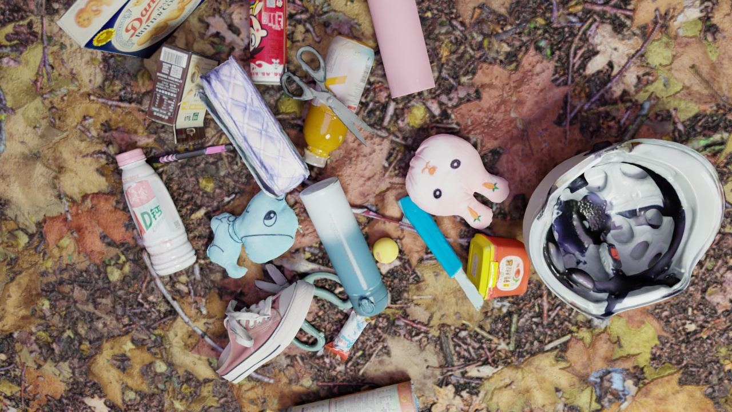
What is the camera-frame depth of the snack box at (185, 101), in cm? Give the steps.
Edge pixels: (195, 52), (175, 142)
Real span across the line of sight ≈ 13.4 cm
Span in the image = √((195 - 175)² + (142 - 52)²) = 92 px
Focal length ≈ 520 px
Depth = focal length · real span / span in the image = 520 · 13.4 / 92 = 75.7 cm
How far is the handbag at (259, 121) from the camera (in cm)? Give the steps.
Edge pixels: (212, 70), (293, 189)
Real span across the line of sight ≈ 20.5 cm
Span in the image = √((293 - 212)² + (189 - 70)²) = 144 px
Depth = focal length · real span / span in the image = 520 · 20.5 / 144 = 74.0 cm
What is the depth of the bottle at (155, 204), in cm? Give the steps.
Edge pixels: (126, 151), (178, 271)
Real span across the line of sight ≈ 20.4 cm
Span in the image = √((178 - 126)² + (271 - 151)²) = 131 px
Depth = focal length · real span / span in the image = 520 · 20.4 / 131 = 81.0 cm
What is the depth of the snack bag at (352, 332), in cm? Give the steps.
Edge pixels: (360, 315), (332, 356)
Real span across the line of sight ≈ 8.2 cm
Span in the image = √((360 - 332)² + (356 - 315)²) = 50 px
Depth = focal length · real span / span in the image = 520 · 8.2 / 50 = 85.3 cm
